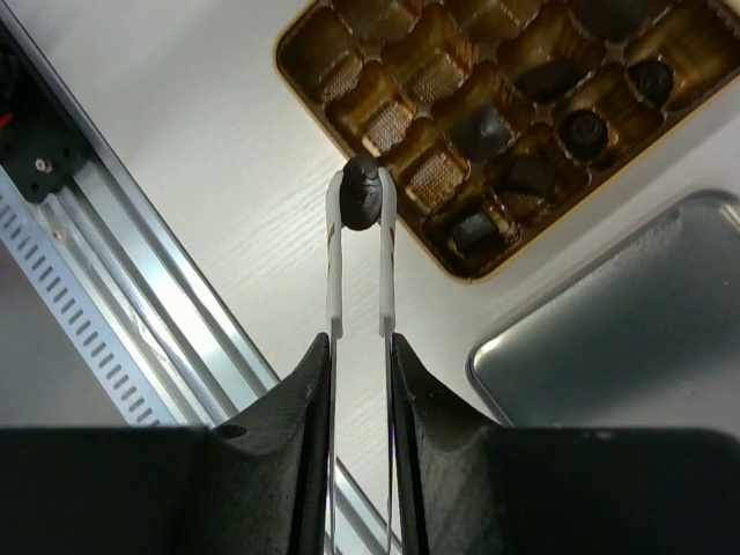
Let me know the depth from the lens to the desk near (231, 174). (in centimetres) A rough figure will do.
Depth: 33 centimetres.
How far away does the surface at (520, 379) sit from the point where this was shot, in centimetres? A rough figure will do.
29 centimetres or so.
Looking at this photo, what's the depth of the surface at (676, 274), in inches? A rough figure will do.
I'd estimate 10 inches.
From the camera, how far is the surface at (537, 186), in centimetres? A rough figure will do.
Its depth is about 24 centimetres.
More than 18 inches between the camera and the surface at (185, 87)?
Nope.
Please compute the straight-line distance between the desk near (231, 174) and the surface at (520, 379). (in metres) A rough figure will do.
approx 0.24 metres
